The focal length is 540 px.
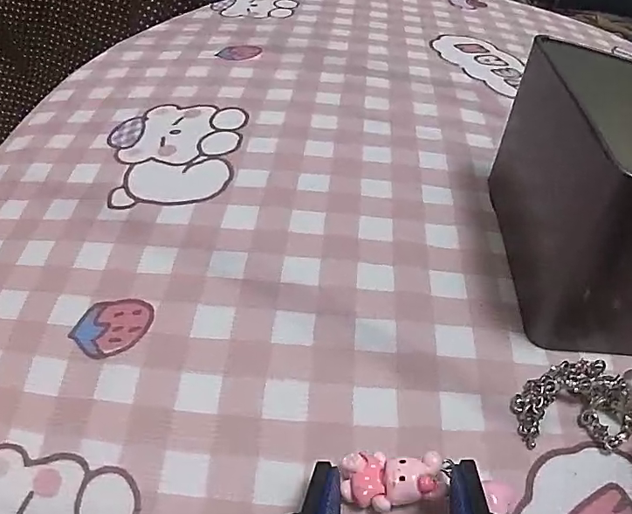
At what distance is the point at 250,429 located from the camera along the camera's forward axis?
0.136 meters

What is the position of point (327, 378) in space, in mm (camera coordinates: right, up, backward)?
(3, -34, -149)

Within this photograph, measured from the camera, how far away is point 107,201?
20.2 centimetres

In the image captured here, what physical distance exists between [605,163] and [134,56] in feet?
0.907

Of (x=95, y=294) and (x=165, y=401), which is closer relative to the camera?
(x=165, y=401)

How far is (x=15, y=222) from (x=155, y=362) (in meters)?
0.097

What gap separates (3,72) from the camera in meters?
0.801

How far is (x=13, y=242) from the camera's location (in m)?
0.185

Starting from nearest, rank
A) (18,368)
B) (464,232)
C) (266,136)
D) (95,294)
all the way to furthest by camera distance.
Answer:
(18,368), (95,294), (464,232), (266,136)

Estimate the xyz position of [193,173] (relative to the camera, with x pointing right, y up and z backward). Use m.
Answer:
(-0.050, 0.035, -0.215)

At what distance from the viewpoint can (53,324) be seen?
0.519ft

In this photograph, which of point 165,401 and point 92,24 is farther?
point 92,24

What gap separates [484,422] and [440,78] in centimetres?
21.6

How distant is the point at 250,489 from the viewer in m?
0.124

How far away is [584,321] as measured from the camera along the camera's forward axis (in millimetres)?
149

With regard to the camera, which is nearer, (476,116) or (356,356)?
(356,356)

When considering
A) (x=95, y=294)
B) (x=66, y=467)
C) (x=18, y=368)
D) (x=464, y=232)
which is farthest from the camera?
(x=464, y=232)

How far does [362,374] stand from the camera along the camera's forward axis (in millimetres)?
150

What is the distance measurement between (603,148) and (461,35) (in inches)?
10.51

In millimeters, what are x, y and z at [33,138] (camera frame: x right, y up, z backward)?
(-140, 62, -237)

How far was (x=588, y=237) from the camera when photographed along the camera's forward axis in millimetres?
130

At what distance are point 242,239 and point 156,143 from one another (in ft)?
0.255

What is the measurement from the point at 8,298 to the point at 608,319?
7.75 inches
